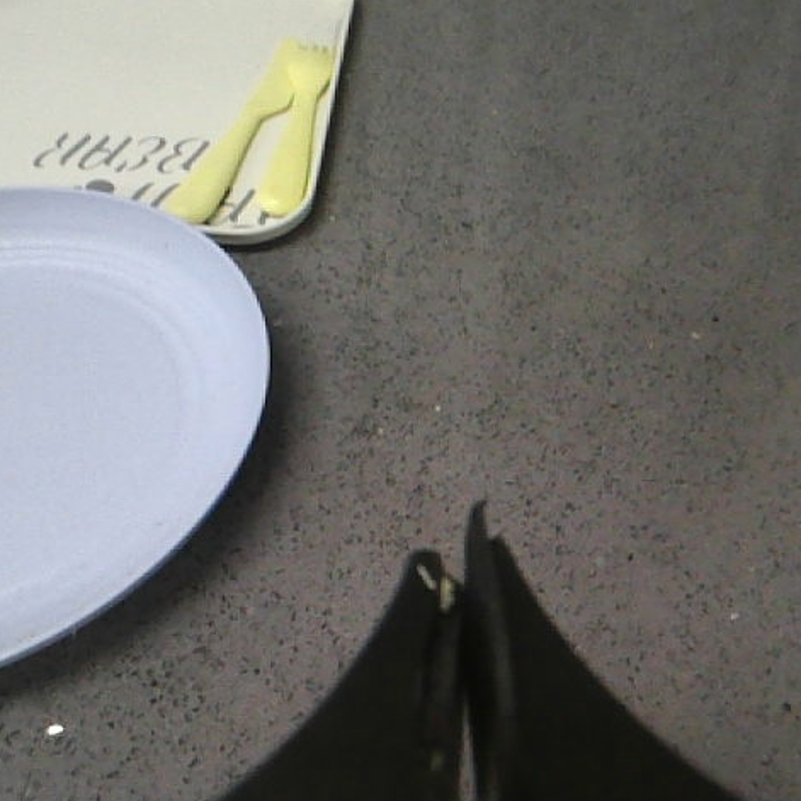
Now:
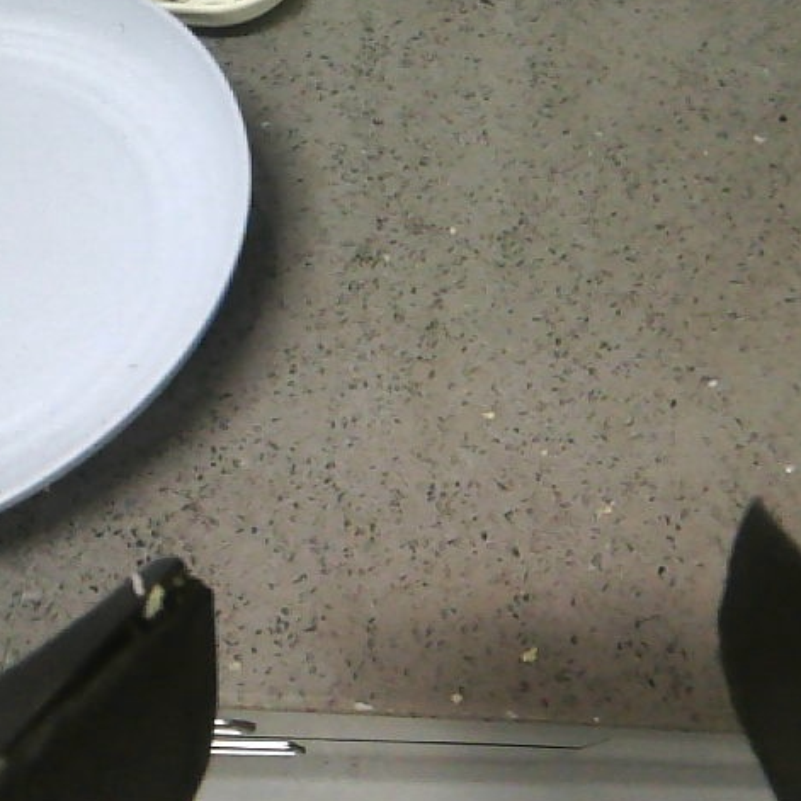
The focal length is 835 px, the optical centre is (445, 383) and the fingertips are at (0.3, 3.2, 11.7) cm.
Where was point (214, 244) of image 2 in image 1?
[234, 420]
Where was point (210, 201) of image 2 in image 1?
[232, 385]
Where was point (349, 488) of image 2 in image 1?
[343, 633]
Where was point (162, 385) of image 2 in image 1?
[185, 539]
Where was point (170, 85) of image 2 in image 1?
[203, 291]
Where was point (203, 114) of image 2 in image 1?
[229, 314]
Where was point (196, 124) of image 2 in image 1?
[223, 323]
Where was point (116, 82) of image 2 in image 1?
[157, 288]
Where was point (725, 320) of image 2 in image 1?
[672, 485]
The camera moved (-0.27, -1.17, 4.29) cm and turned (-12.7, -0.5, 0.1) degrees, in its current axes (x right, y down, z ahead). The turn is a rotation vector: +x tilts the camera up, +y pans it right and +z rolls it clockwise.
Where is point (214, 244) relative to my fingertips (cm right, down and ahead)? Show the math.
In image 1: (234, 420)
Lens distortion: small
Corrected for the turn = (234, 420) rotated by (12.7, 0.5, -0.1) degrees = (239, 234)
Shift in x = 239 - 214 = 25 px
Pixels from centre = 239 - 445 = -206 px
Depth = (focal length · move right - pixels from centre · move ahead) / shift = (835 · (-0.27) - (-206) · 4.29) / 25 = (-225.45 - (-883.74)) / 25 = 658.29 / 25 = 26.3 cm
Right of the camera = (x - centre x) · depth / focal length = (214 - 445) · 26.3 / 835 = -7.3 cm
Down from the camera = (y - centre y) · depth / focal length = (244 - 383) · 26.3 / 835 = -4.4 cm
From the fingertips = (right, down, depth) - fingertips = (-7.3, -4.4, 26.3) - (0.3, 3.2, 11.7) = (-7.6, -7.6, 14.6) cm
Between the fingers? no
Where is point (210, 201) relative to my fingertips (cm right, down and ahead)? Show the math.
In image 1: (232, 385)
Lens distortion: small
Corrected for the turn = (232, 385) rotated by (12.7, 0.5, -0.1) degrees = (235, 198)
Shift in x = 235 - 210 = 25 px
Pixels from centre = 235 - 445 = -210 px
Depth = (focal length · move right - pixels from centre · move ahead) / shift = (835 · (-0.27) - (-210) · 4.29) / 25 = (-225.45 - (-900.9)) / 25 = 675.45 / 25 = 27.0 cm
Right of the camera = (x - centre x) · depth / focal length = (210 - 445) · 27.0 / 835 = -7.6 cm
Down from the camera = (y - centre y) · depth / focal length = (201 - 383) · 27.0 / 835 = -5.9 cm
From the fingertips = (right, down, depth) - fingertips = (-7.6, -5.9, 27.0) - (0.3, 3.2, 11.7) = (-7.9, -9.1, 15.3) cm
Between the fingers? no
